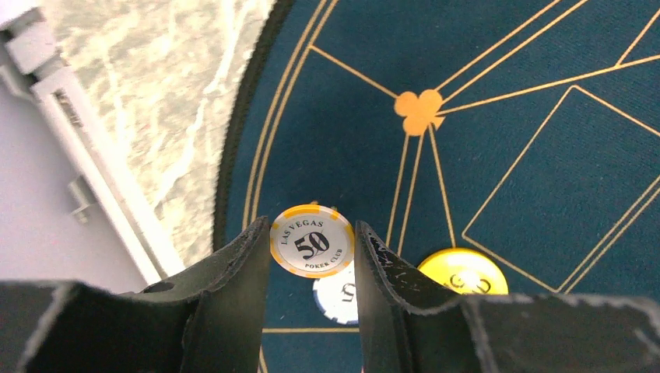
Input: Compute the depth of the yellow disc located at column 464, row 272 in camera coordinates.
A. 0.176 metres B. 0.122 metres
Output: A
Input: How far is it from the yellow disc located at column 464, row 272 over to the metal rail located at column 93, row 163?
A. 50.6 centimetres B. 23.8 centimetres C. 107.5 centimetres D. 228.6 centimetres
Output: B
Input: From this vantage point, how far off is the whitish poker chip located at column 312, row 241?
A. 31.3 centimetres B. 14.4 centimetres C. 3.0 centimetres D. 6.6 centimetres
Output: B
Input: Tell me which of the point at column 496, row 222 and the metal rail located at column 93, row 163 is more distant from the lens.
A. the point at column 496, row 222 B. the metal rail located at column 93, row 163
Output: B
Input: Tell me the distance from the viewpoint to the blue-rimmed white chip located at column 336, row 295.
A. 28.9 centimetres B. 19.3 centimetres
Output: B
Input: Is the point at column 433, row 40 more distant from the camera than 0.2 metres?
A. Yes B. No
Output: B
